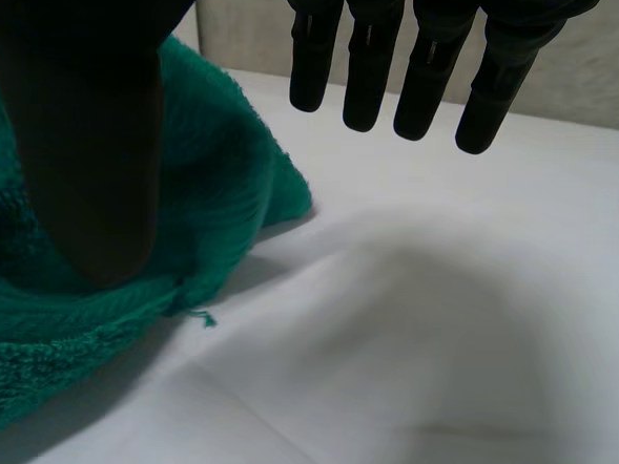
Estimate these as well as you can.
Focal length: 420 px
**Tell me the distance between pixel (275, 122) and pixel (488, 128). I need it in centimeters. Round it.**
33 cm

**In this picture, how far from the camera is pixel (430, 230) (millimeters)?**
230 mm

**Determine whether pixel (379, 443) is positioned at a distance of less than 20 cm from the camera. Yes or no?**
yes

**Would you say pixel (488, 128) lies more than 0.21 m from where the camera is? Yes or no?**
no

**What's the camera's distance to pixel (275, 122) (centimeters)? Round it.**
44 cm

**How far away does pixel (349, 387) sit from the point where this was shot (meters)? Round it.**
0.13 m

